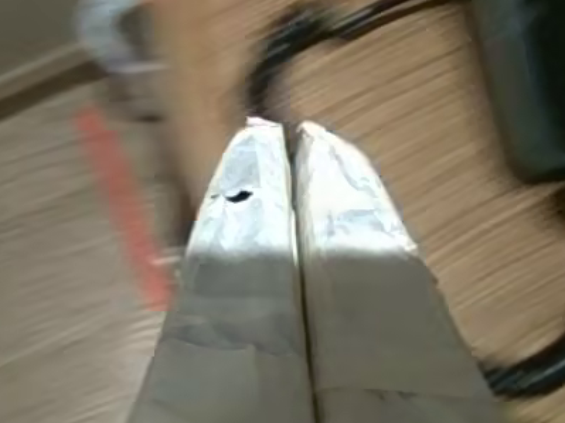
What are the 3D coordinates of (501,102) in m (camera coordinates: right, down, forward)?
(0.084, -0.043, 0.366)

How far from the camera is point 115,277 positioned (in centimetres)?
95.2

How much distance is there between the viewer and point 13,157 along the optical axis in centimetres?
96.0

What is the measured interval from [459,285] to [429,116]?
69mm

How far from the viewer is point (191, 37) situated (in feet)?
1.205

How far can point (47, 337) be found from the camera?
0.931 m

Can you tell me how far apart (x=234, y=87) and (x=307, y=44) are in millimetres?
35

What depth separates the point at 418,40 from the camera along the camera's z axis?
0.381 m

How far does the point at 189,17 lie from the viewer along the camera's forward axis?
1.213 ft

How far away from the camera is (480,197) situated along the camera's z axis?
1.241 feet

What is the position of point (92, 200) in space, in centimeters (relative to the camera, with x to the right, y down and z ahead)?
(-20.4, -1.2, 96.4)

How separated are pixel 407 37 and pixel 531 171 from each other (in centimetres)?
7.4

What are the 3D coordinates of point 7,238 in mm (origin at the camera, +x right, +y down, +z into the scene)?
(-290, 28, 944)

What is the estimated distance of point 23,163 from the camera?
96.1 centimetres

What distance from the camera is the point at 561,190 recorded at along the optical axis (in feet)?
1.244
